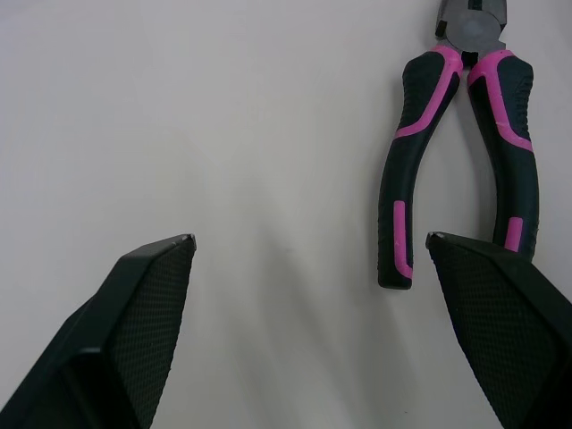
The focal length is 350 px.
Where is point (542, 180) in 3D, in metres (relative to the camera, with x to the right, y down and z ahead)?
(0.103, -0.014, 0.139)

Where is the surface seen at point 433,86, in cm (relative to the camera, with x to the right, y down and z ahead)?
(5.9, -5.0, 13.8)

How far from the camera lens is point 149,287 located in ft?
0.227

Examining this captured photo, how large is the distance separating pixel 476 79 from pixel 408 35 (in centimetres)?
4.9

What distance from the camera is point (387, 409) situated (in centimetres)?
12.5

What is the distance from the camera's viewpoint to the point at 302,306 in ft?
0.473

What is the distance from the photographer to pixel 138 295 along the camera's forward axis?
0.064 m

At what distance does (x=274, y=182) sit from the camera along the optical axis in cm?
16.1

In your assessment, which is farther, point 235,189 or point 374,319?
point 235,189

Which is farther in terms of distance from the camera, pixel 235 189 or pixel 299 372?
pixel 235 189

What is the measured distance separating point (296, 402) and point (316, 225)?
70 mm

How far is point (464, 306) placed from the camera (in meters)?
0.084

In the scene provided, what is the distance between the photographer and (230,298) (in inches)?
5.94

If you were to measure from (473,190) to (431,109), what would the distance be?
38mm

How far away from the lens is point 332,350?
137mm

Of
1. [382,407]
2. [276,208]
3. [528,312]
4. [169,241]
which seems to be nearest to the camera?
[528,312]

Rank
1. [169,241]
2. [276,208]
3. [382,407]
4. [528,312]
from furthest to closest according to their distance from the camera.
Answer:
[276,208] → [382,407] → [169,241] → [528,312]

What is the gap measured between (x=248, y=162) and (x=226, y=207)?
0.024 meters

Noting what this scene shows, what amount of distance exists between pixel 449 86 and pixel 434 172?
35 mm

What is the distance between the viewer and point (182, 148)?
0.582 feet

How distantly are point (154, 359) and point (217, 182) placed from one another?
106 millimetres

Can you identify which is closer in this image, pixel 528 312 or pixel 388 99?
pixel 528 312

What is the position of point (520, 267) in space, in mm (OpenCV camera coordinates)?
(46, 11, 69)
